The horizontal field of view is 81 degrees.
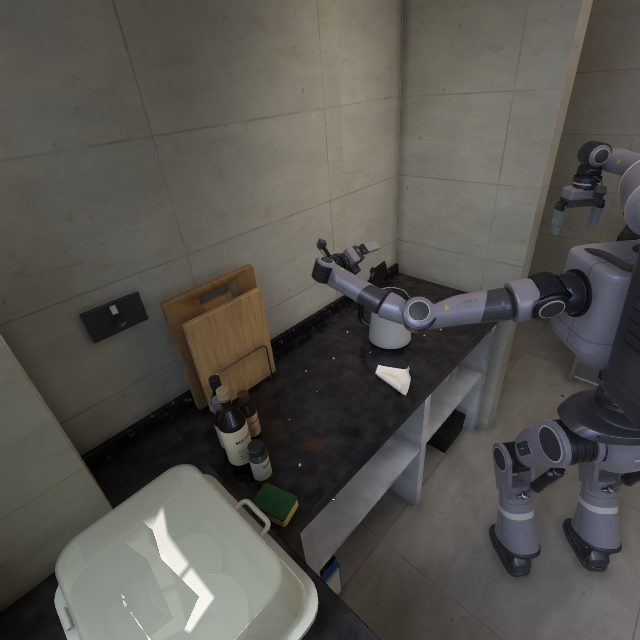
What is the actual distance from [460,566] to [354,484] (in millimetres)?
560

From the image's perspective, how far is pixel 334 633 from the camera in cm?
69.1

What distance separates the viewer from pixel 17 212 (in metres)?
0.76

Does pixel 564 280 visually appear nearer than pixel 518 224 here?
Yes

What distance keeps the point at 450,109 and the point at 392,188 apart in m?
0.37

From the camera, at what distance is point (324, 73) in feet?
3.94

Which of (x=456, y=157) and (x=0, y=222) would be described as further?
(x=456, y=157)

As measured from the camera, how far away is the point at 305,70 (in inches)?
45.17

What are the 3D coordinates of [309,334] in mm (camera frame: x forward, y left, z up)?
(1512, 42, -58)

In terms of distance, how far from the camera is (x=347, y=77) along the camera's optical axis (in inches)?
50.26

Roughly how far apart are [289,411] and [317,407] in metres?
0.09

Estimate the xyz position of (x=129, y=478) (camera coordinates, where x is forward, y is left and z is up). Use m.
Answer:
(1.009, 0.510, -0.425)

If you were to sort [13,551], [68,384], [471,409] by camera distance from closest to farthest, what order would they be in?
[13,551] < [68,384] < [471,409]

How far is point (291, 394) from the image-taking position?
4.033ft

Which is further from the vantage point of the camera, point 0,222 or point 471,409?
point 471,409

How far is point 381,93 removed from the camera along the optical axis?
1423mm

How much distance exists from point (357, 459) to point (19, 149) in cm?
101.7

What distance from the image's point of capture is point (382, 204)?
65.14 inches

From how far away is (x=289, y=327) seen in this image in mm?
1472

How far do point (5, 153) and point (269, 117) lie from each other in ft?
2.16

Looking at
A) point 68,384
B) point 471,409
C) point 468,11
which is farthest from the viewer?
point 471,409

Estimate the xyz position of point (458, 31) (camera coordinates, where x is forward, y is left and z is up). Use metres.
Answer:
(1.275, -0.469, 0.977)

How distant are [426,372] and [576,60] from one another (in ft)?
3.51
